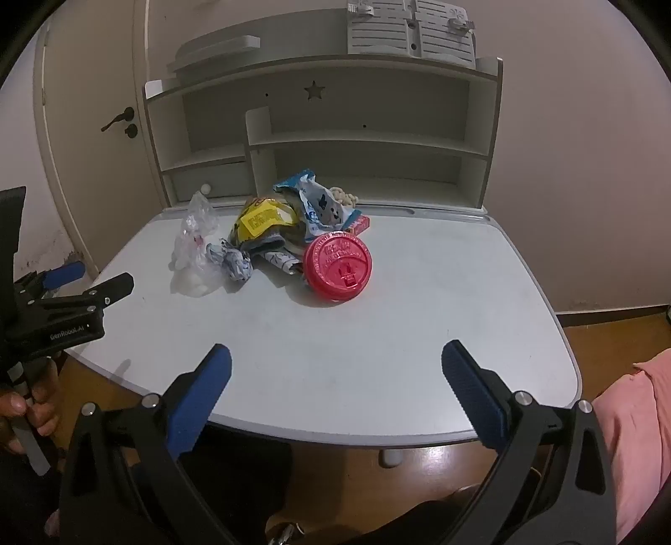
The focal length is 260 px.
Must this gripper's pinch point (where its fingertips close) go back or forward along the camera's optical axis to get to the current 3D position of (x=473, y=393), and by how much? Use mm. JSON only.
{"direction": "back", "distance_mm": 50}

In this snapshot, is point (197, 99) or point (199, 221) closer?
point (199, 221)

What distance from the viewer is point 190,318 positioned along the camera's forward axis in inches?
11.79

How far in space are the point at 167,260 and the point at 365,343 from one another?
0.376 meters

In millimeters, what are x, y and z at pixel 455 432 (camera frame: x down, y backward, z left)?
(139, -181, -107)

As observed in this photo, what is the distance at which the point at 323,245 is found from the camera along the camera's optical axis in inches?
12.06

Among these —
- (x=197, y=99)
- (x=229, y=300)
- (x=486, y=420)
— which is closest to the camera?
(x=486, y=420)

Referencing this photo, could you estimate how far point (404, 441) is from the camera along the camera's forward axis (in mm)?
182

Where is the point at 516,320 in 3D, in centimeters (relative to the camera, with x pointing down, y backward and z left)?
(5.5, -26.4, -22.9)

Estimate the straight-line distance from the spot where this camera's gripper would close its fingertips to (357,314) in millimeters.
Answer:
170

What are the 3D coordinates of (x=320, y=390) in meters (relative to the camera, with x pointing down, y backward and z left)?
(0.107, -0.227, 0.014)

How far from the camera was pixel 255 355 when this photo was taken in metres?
0.258

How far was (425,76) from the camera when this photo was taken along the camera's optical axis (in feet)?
1.462

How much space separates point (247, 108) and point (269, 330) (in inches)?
22.74

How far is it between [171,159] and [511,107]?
3.023ft

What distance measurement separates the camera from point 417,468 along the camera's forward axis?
0.616 metres

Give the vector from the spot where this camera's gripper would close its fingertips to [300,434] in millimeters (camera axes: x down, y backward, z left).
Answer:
(101, -63, 32)

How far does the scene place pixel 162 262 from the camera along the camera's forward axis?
39.5 cm

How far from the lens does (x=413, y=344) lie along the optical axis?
0.259 metres

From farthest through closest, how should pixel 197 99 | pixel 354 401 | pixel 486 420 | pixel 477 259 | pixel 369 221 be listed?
pixel 197 99 → pixel 369 221 → pixel 477 259 → pixel 354 401 → pixel 486 420

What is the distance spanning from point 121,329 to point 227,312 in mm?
188

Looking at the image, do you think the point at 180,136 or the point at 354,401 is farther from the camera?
the point at 180,136

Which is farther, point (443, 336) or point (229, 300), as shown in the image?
point (229, 300)

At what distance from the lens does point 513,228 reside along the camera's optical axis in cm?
68.1

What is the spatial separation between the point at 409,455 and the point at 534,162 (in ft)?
3.203

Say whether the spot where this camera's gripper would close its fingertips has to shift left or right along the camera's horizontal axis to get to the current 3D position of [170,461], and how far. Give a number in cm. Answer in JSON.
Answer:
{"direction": "left", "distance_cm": 4.3}

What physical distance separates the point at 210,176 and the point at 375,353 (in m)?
0.539
